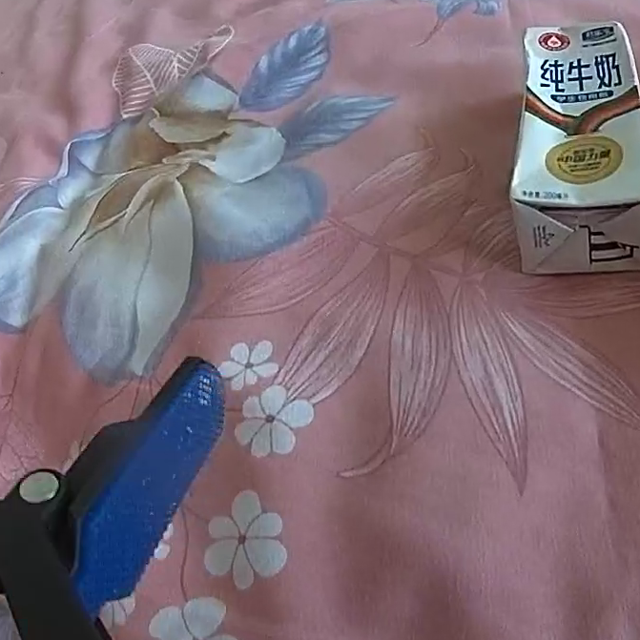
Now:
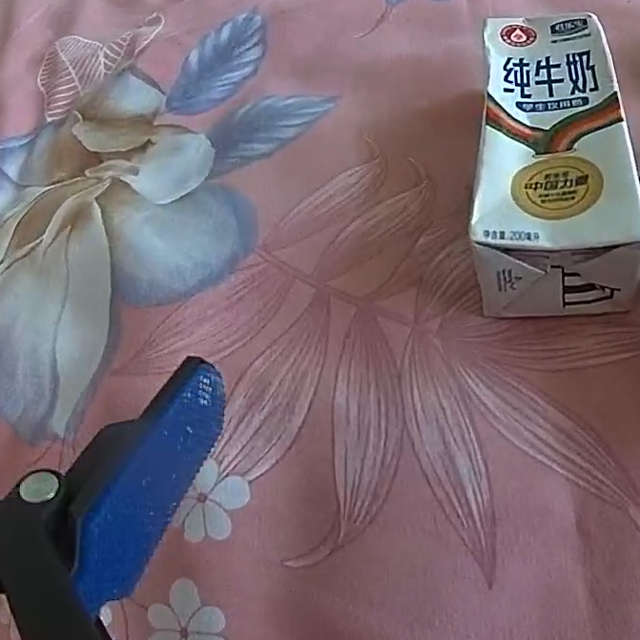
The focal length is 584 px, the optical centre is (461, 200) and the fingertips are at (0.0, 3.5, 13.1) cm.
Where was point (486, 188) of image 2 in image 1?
[525, 160]
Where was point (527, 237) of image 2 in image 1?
[558, 196]
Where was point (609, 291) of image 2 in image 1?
[629, 249]
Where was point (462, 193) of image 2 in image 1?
[504, 175]
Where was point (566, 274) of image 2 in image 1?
[592, 233]
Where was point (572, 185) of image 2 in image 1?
[597, 158]
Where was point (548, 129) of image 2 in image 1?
[578, 115]
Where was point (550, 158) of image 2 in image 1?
[579, 138]
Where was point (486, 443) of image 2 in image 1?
[522, 373]
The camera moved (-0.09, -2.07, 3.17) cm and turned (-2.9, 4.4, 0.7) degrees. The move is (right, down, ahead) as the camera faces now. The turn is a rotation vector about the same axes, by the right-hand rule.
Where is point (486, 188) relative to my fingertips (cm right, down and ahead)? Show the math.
Same point in image 1: (525, 160)
Lens distortion: small
Corrected for the turn = (525, 160) rotated by (2.9, -4.4, -0.7) degrees = (479, 130)
Disparity in y = 130 - 188 = -58 px
Pixels from centre = 130 - 200 = -70 px
Depth = (focal length · move down - pixels from centre · move ahead) / disparity = (584 · (-2.07) - (-70) · 3.17) / (-58) = (-1208.88 - (-221.9)) / (-58) = -986.98 / (-58) = 17.0 cm
Right of the camera = (x - centre x) · depth / focal length = (486 - 461) · 17.0 / 584 = 0.7 cm
Down from the camera = (y - centre y) · depth / focal length = (188 - 200) · 17.0 / 584 = -0.3 cm
Offset = (right, down, depth) - fingertips = (0.7, -0.3, 17.0) - (0.0, 3.5, 13.1) = (0.7, -3.8, 3.9) cm
Between the fingers? no
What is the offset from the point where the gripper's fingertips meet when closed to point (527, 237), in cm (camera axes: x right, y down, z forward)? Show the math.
Same point in image 1: (558, 196)
Lens distortion: small
Corrected for the turn = (558, 196) rotated by (2.9, -4.4, -0.7) degrees = (512, 166)
Disparity in y = 166 - 237 = -71 px
Pixels from centre = 166 - 200 = -34 px
Depth = (focal length · move down - pixels from centre · move ahead) / disparity = (584 · (-2.07) - (-34) · 3.17) / (-71) = (-1208.88 - (-107.78)) / (-71) = -1101.1 / (-71) = 15.5 cm
Right of the camera = (x - centre x) · depth / focal length = (527 - 461) · 15.5 / 584 = 1.8 cm
Down from the camera = (y - centre y) · depth / focal length = (237 - 200) · 15.5 / 584 = 1.0 cm
Offset = (right, down, depth) - fingertips = (1.8, 1.0, 15.5) - (0.0, 3.5, 13.1) = (1.8, -2.5, 2.4) cm
Between the fingers? no
